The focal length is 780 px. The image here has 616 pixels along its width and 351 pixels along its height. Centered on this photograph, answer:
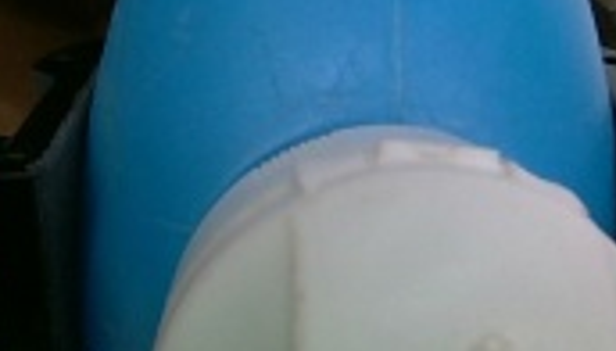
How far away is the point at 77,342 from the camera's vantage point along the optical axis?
0.089 metres

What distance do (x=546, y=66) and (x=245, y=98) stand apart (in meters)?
0.032

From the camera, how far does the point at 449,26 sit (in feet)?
0.251

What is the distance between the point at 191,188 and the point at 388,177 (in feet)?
0.075

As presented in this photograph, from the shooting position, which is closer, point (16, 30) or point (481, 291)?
point (481, 291)

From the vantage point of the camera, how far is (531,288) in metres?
0.056

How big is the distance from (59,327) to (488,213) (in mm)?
48

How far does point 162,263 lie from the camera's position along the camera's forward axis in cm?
7.8

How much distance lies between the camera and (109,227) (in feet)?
0.269

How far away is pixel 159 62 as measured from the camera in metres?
0.079

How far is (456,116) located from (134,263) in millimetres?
35

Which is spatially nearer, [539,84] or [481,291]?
[481,291]

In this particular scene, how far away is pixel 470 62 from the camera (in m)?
0.077

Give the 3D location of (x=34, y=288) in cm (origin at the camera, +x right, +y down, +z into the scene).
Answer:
(-2.8, 1.1, 7.9)

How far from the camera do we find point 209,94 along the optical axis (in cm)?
7.6

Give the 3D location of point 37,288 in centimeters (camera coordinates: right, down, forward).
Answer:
(-2.7, 1.1, 7.9)

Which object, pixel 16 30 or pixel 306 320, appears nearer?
pixel 306 320
